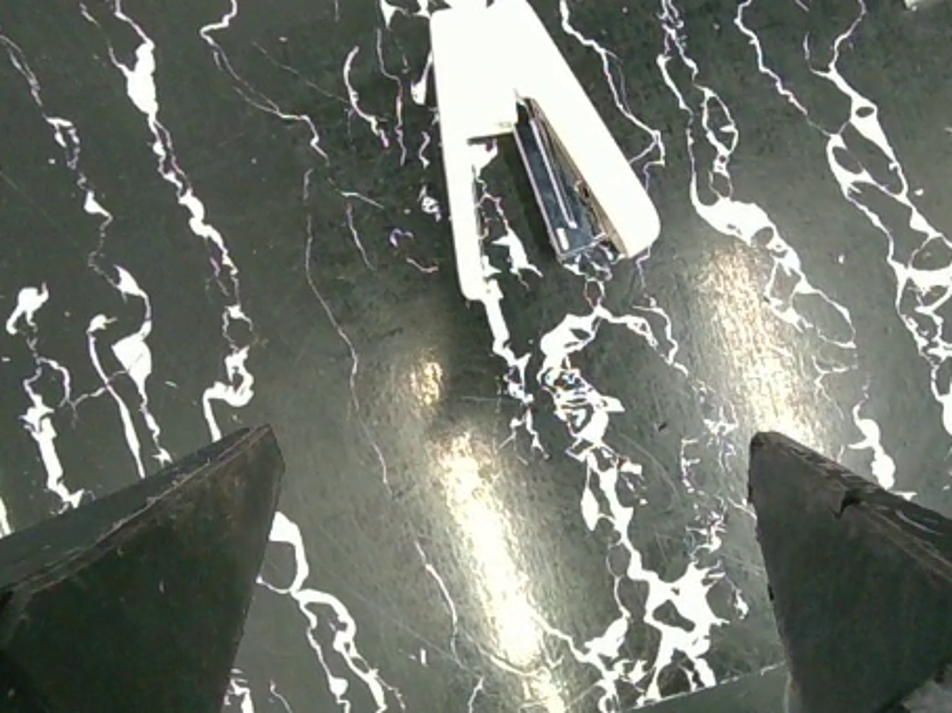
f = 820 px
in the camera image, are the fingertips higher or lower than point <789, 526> higher
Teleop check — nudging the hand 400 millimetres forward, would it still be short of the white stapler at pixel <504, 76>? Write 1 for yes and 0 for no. 0
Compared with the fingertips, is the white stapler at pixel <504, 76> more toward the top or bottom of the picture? top
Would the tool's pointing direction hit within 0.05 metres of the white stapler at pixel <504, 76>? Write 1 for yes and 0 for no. 1
